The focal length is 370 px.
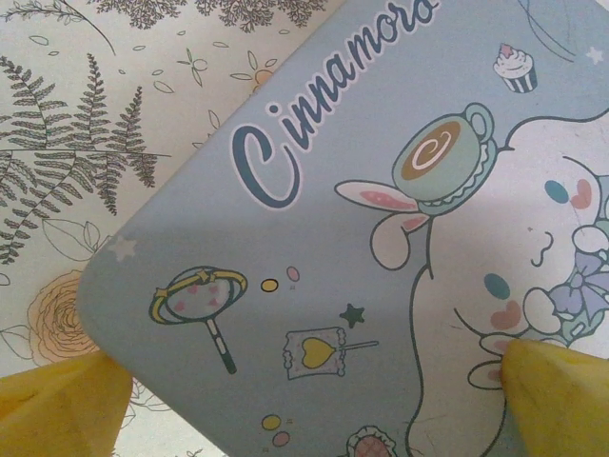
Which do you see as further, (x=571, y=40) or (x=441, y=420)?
(x=571, y=40)

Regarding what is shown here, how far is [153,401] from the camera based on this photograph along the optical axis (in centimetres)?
14.7

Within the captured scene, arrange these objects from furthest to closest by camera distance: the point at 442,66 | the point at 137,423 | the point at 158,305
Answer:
the point at 137,423 → the point at 442,66 → the point at 158,305

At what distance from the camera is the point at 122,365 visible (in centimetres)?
8.4

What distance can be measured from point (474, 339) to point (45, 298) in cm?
16.0

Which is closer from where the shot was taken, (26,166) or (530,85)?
(530,85)

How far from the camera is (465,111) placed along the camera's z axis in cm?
10.5

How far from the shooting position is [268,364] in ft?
0.29

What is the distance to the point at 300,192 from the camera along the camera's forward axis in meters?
0.09

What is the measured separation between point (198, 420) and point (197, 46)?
0.17 meters

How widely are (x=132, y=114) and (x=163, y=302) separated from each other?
11.9 cm

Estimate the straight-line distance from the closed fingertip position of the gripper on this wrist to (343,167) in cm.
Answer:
5.1

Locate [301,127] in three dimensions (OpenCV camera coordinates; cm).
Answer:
(-0.2, -2.7, 9.7)

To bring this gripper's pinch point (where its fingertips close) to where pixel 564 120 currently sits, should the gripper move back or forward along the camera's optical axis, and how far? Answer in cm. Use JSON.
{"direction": "forward", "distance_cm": 1.7}

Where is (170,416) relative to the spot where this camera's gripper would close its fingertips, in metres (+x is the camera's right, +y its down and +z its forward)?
(-0.057, 0.041, 0.053)

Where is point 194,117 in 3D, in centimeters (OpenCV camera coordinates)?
(-5.3, -5.2, 17.3)

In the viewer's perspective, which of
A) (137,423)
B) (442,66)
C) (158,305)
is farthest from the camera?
(137,423)

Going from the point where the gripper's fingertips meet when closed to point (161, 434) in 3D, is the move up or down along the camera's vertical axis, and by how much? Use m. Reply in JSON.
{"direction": "down", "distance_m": 0.047}

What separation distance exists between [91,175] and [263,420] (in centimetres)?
13.2

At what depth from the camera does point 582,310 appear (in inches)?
3.93

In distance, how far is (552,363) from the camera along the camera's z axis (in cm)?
7.6

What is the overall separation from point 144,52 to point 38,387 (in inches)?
6.23

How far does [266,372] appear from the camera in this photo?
88 mm

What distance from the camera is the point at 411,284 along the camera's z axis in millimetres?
95

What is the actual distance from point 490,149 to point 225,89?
126 millimetres

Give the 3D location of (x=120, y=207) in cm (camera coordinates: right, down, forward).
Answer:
(-8.2, -1.0, 16.1)
